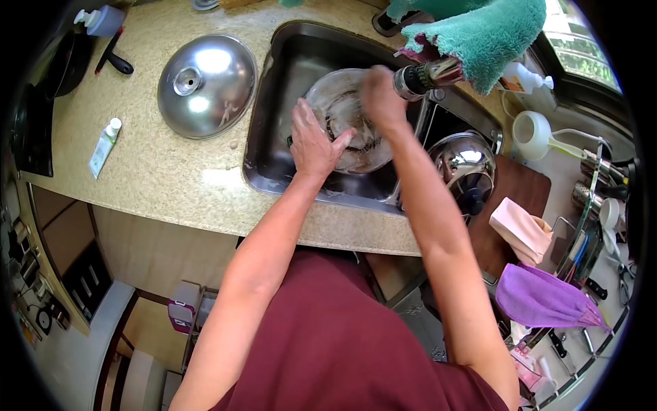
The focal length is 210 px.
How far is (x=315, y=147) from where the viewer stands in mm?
370

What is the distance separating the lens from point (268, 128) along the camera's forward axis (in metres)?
0.53

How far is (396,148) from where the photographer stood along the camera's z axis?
31.5 centimetres

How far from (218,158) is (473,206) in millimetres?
579

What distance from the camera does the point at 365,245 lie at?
53.6cm

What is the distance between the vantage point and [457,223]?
26.0 cm

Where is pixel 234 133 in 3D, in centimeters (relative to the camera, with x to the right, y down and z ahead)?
(-16.9, -15.4, 37.0)

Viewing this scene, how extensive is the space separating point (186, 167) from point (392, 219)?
1.644 ft

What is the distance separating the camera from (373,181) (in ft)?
1.98

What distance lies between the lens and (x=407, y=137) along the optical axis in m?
0.30

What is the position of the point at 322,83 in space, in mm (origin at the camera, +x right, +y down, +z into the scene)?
(3, -249, 356)

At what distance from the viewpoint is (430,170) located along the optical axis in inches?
11.26

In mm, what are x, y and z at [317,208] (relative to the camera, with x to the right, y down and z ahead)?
(-8, -9, 472)

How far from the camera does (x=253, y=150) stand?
42.9cm
